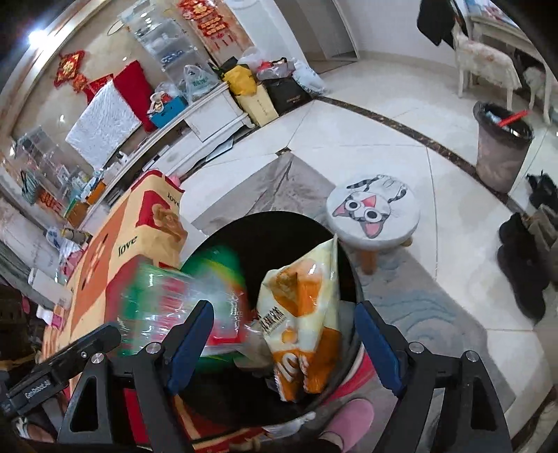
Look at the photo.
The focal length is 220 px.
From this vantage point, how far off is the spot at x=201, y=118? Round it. About 136 centimetres
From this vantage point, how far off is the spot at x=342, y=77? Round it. About 165 centimetres
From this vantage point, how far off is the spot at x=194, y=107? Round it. About 127 centimetres
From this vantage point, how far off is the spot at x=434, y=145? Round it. About 74 centimetres
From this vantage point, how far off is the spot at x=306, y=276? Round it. About 14 centimetres
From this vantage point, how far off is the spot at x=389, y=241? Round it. About 48 centimetres
